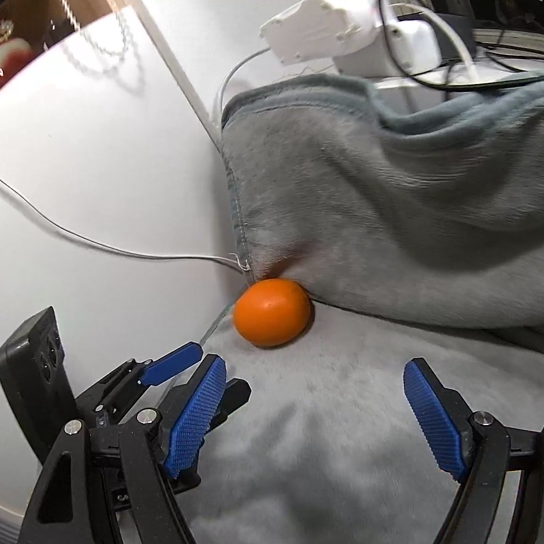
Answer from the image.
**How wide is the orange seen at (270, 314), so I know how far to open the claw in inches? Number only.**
2.9

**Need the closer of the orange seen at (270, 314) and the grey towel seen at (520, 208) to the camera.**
grey towel

